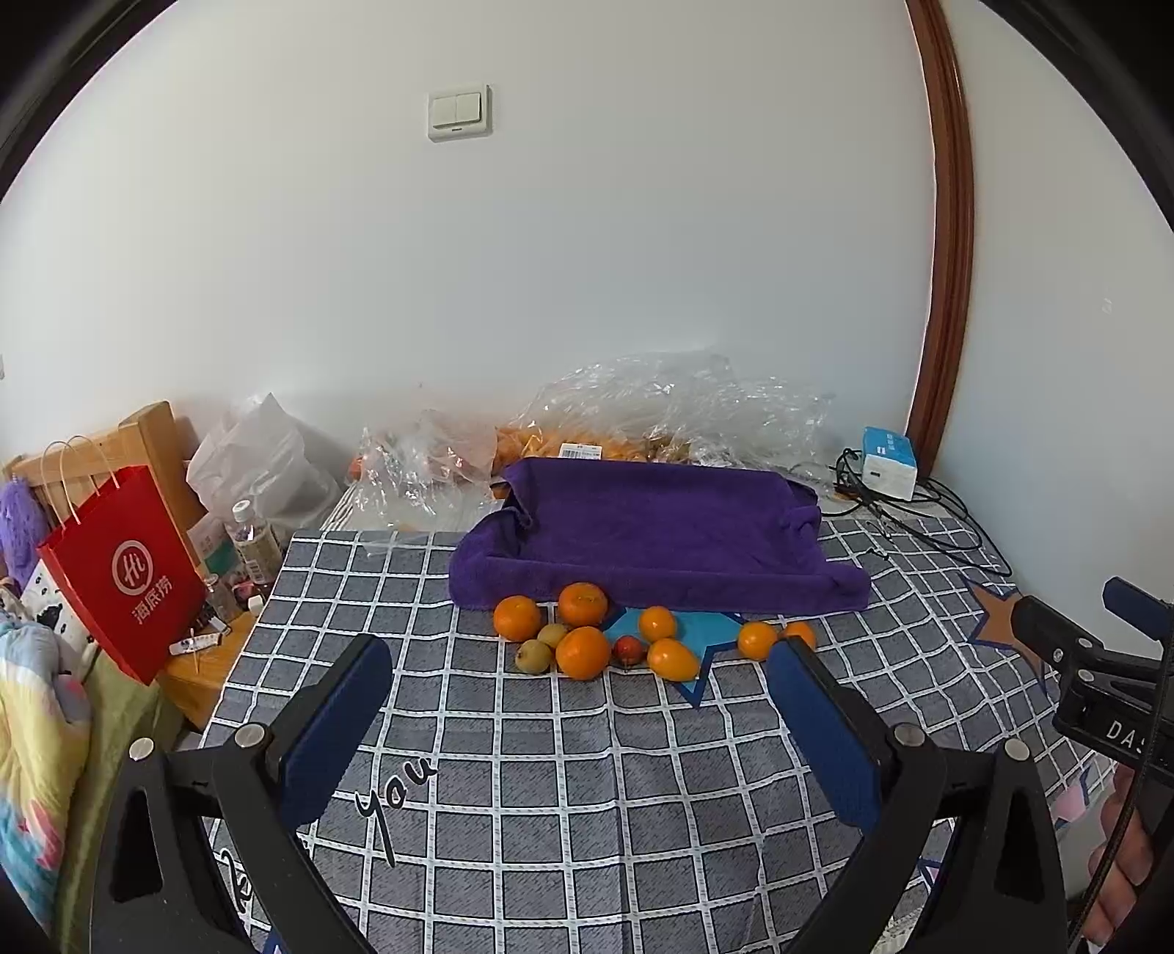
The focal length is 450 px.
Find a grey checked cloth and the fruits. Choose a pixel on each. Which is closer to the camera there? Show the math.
Grey checked cloth: at (557, 770), depth ≈ 26.0 cm
Fruits: at (587, 638), depth ≈ 32.4 cm
Compare the depths: 26.0 < 32.4
Answer: grey checked cloth
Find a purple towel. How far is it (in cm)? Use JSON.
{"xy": [652, 535], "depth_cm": 48.3}
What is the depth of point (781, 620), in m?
0.378
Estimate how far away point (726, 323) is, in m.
0.604
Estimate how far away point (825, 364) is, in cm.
62.8
